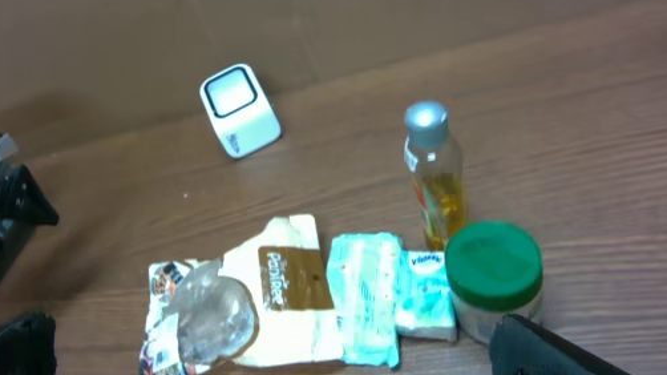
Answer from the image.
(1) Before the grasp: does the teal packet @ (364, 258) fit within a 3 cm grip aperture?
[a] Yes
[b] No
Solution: b
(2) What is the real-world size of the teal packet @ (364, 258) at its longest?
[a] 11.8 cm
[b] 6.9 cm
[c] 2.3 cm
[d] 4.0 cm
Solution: a
